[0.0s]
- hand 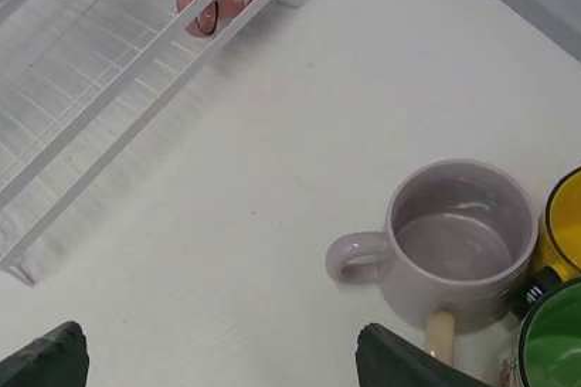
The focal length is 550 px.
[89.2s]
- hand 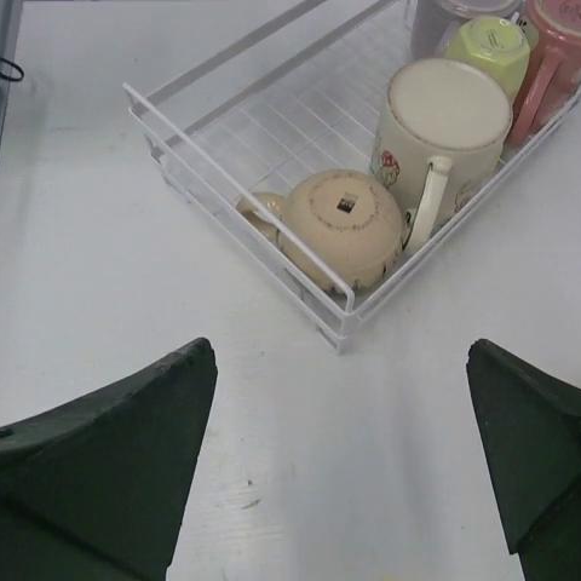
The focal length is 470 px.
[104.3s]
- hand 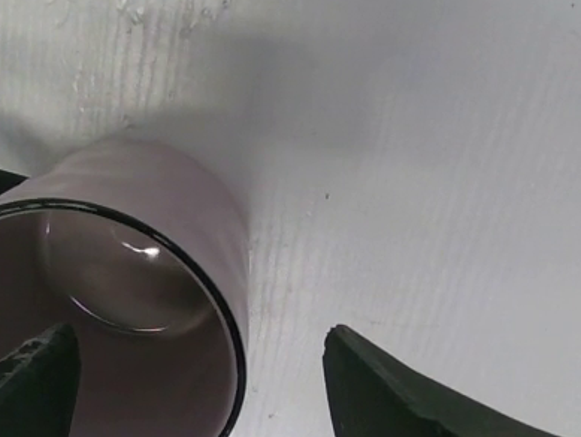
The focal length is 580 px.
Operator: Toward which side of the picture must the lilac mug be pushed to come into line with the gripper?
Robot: right
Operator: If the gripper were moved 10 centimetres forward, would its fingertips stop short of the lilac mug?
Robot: no
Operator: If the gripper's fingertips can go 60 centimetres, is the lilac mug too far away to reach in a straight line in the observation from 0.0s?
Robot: no
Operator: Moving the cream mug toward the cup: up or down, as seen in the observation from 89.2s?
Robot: up
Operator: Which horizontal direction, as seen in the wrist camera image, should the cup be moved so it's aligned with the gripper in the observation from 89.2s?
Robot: left
